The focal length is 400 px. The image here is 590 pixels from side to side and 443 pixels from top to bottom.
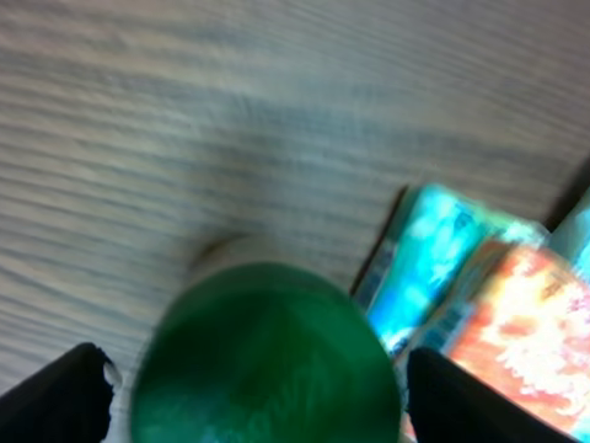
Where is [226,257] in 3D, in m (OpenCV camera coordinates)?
(-0.029, 0.015, 0.168)

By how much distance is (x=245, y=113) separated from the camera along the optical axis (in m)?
0.165

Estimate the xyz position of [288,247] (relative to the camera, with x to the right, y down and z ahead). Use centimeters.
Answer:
(-0.3, 1.1, 17.3)

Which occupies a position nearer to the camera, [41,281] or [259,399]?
[259,399]

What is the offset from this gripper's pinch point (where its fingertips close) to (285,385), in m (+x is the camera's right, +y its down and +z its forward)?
(0.006, -0.004, -0.021)

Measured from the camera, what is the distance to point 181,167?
164 mm

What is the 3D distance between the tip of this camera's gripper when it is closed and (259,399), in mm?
22

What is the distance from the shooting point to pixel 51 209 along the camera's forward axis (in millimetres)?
158

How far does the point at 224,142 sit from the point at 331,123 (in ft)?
0.151

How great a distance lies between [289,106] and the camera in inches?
6.59

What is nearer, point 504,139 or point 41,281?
point 41,281

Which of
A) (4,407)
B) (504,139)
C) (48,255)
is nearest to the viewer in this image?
(4,407)

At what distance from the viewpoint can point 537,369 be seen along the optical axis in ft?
0.487

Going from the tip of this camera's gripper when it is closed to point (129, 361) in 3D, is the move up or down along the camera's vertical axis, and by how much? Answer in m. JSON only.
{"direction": "down", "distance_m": 0.027}

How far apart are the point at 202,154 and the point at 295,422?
11.9cm

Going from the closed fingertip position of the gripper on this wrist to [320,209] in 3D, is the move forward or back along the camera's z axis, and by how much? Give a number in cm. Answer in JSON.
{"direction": "forward", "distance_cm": 7.9}

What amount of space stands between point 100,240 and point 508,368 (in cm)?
16.5

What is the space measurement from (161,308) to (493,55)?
7.08 inches

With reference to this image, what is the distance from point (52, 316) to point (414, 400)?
148 millimetres

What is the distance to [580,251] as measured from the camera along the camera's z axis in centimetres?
15.8

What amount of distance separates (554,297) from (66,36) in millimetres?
210

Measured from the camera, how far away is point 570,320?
147mm

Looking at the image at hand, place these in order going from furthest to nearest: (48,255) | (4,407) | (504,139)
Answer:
(504,139) → (48,255) → (4,407)

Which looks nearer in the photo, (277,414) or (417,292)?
(277,414)

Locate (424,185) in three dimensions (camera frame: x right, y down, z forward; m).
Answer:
(0.056, -0.016, 0.178)

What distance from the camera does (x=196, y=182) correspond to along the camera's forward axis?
165 mm

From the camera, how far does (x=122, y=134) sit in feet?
0.523
